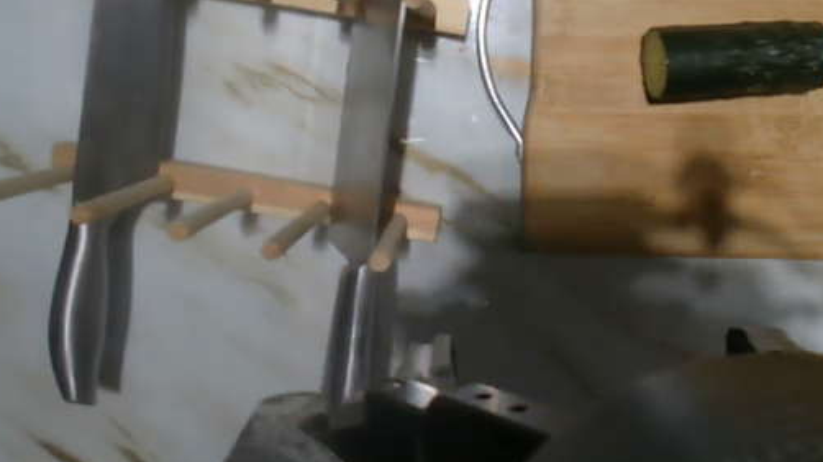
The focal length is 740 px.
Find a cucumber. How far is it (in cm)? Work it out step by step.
Pixel: (717, 61)
Endpoints: (738, 24), (742, 96)
Size in pixels = √((742 - 738)² + (96 - 24)²) = 72 px
True size ≈ 3.5 cm
Depth = focal length × true size / size in pixels = 740 × 3.5 / 72 = 36.0 cm
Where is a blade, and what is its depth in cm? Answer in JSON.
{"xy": [127, 133], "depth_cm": 38.0}
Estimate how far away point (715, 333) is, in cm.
42.3
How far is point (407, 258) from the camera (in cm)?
42.3
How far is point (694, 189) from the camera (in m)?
0.40
